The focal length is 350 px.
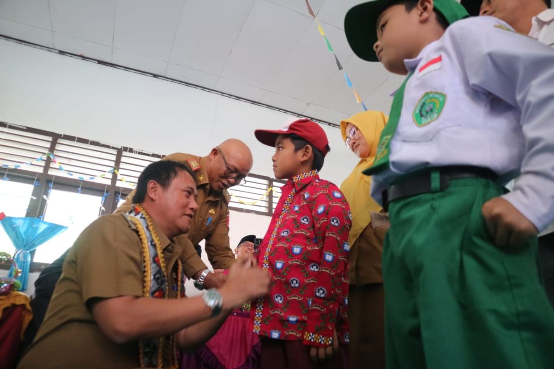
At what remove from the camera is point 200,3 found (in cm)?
336

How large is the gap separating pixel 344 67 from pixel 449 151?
3.70m

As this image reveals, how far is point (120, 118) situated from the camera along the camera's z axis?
4195 mm

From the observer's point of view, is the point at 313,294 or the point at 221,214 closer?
the point at 313,294

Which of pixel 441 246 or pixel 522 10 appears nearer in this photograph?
pixel 441 246

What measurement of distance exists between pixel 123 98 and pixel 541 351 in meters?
4.54

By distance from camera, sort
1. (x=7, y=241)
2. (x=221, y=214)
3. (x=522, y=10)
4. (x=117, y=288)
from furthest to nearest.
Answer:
1. (x=7, y=241)
2. (x=221, y=214)
3. (x=522, y=10)
4. (x=117, y=288)

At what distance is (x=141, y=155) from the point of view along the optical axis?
166 inches

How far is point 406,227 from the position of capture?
72cm

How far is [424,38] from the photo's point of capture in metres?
0.88

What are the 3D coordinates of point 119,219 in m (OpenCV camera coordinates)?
(-0.48, 0.11, 1.07)

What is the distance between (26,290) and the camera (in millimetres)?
3463

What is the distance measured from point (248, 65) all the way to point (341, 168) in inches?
78.4

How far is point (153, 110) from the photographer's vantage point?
436cm

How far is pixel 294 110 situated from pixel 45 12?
3.06 m

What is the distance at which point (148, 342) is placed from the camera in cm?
101

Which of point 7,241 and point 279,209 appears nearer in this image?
point 279,209

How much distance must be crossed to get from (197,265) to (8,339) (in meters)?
1.60

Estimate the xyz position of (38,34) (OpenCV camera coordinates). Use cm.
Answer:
(-264, -166, 389)

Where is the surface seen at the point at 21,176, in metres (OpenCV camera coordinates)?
(-2.78, -0.09, 3.83)

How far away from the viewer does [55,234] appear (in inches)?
146

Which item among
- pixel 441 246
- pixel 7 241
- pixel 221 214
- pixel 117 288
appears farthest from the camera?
pixel 7 241

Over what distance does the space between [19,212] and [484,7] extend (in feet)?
14.2
